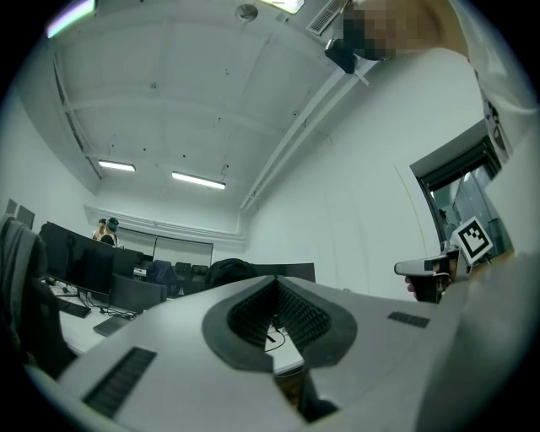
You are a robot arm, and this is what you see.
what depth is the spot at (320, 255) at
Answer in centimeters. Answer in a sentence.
The spot at (320, 255) appears at a camera distance of 130.3 centimeters.

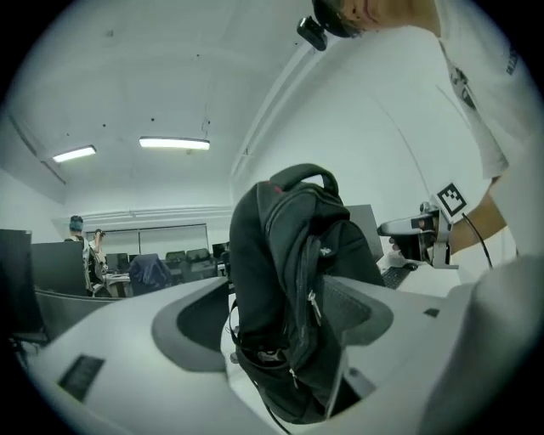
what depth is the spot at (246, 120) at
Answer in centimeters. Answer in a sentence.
The spot at (246, 120) appears at a camera distance of 202.0 centimeters.

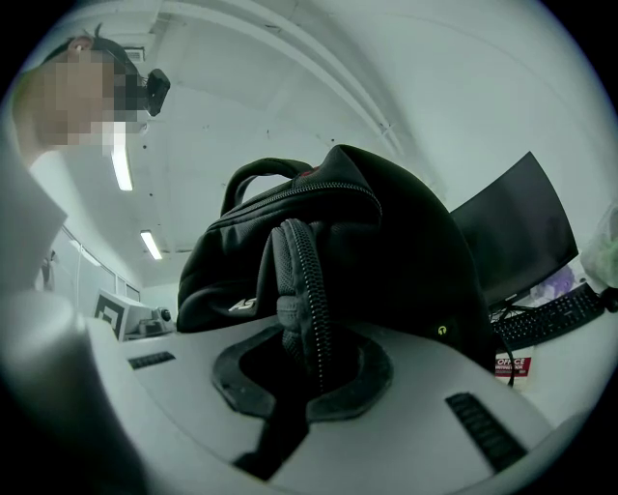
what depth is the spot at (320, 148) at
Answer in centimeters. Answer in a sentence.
The spot at (320, 148) appears at a camera distance of 237.2 centimeters.

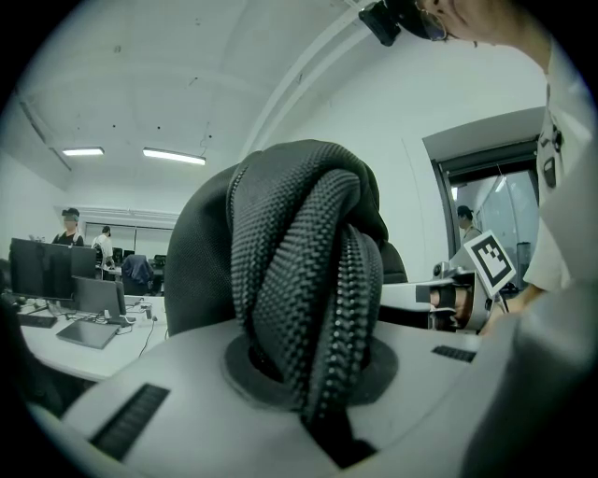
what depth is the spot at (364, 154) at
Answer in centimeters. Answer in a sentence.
The spot at (364, 154) appears at a camera distance of 79.5 centimeters.

